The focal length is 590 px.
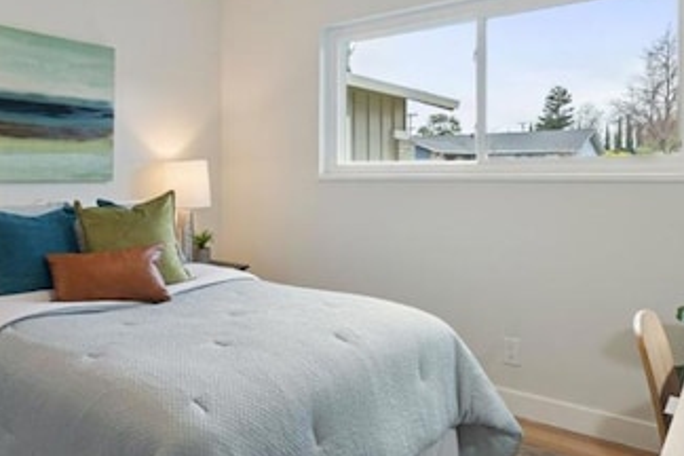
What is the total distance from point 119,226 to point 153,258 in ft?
0.88

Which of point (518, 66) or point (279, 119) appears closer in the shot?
point (518, 66)

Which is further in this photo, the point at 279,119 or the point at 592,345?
the point at 279,119

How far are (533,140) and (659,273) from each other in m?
0.79

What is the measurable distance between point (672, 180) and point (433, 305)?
1.21 metres

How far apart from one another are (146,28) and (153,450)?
111 inches

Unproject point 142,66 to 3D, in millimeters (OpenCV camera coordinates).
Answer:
(-1220, -984, 3377)

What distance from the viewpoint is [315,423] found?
157cm

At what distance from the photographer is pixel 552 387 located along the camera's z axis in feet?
9.85

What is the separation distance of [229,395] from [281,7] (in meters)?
2.86

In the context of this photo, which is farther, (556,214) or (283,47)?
(283,47)

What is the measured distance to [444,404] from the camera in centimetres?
213

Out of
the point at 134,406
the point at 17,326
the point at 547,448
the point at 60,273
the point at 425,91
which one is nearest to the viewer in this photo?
the point at 134,406

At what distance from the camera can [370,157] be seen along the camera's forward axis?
141 inches

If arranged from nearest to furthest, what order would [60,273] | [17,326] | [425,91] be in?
[17,326] < [60,273] < [425,91]

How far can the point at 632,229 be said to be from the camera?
276 cm

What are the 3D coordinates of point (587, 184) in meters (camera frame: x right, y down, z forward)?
(1.07, -0.21, 2.84)

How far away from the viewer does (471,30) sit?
3.16 metres

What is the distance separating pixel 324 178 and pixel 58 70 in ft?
5.33

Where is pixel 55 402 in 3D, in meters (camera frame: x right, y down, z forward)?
(-0.76, 0.46, 1.50)

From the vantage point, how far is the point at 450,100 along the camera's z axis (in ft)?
10.7

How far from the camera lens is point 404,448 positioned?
1876mm

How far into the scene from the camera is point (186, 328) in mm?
1922
